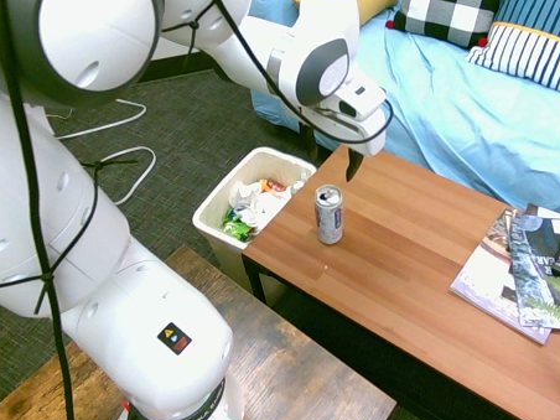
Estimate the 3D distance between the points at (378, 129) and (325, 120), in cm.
10.0
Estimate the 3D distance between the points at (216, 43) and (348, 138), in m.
0.380
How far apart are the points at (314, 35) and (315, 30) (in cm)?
0.8
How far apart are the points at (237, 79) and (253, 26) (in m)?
0.076
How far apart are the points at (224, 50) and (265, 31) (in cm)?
5.9
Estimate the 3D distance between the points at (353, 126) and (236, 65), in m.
0.217
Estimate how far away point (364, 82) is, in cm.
76.5
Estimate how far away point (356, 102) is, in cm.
73.8
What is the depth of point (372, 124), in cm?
75.8
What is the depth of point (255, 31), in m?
0.656
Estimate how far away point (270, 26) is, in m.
0.663
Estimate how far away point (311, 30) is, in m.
0.640
